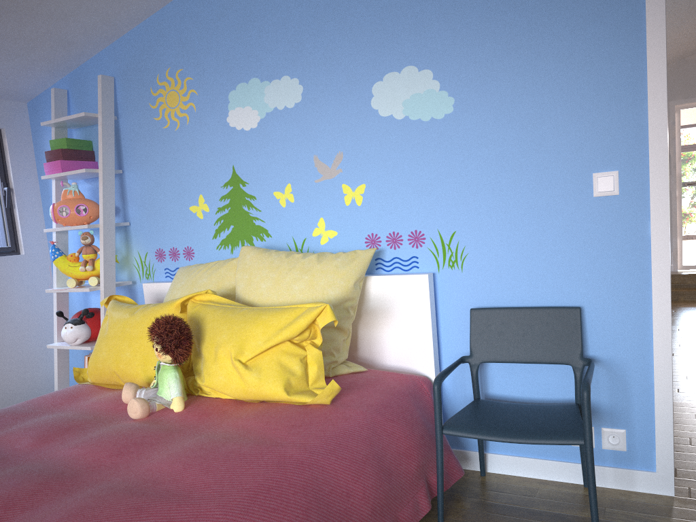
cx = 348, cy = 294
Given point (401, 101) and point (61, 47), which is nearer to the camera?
point (401, 101)

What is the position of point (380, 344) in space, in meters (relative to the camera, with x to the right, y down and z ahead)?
(0.13, 0.21, 2.45)

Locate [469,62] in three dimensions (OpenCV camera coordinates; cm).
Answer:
(44, -85, 220)

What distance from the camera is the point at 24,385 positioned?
336cm

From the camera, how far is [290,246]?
2.69 metres

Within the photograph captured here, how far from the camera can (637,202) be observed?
2003 mm

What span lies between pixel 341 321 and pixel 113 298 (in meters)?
1.07

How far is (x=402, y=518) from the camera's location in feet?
6.06

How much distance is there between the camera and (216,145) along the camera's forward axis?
9.20ft

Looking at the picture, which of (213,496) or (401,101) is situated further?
(401,101)

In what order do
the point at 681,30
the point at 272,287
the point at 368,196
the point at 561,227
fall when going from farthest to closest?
the point at 681,30, the point at 368,196, the point at 272,287, the point at 561,227

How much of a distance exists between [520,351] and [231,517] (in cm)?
126

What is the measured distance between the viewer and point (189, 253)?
299 centimetres

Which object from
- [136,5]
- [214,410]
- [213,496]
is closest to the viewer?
[213,496]

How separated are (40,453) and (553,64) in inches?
80.4

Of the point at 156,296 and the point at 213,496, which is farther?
the point at 156,296

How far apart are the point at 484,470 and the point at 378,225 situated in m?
1.06

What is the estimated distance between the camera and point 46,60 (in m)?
3.00

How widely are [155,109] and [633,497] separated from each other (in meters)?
2.66

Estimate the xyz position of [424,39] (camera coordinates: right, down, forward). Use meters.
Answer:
(0.29, -0.96, 2.26)

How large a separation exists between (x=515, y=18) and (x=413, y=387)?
1360 mm

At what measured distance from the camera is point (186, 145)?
289 cm

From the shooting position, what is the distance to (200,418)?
6.23ft
